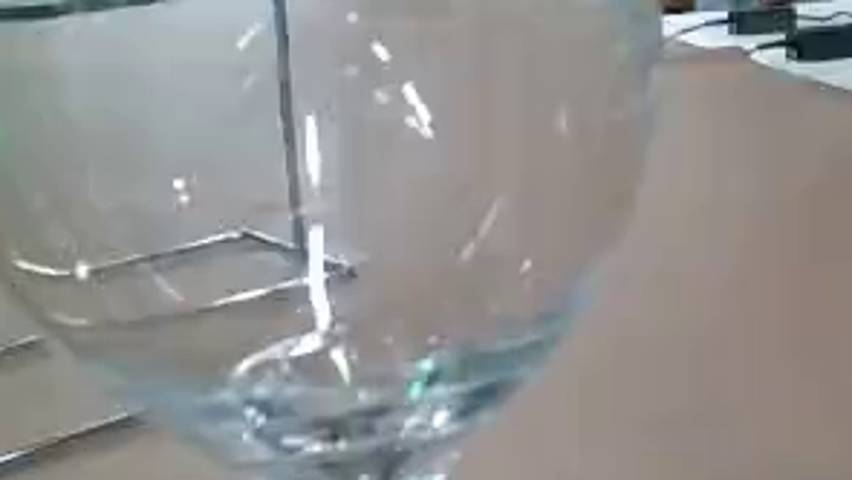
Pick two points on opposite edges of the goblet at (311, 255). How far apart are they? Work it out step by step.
Physical size ≈ 6.0 cm
Opposite edges: (7, 282), (620, 229)
Apparent size = sqrt((620 - 7)^2 + (282 - 229)^2) = 615 px
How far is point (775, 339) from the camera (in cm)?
41.9
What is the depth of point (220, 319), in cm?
10.5
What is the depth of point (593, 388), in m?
0.39
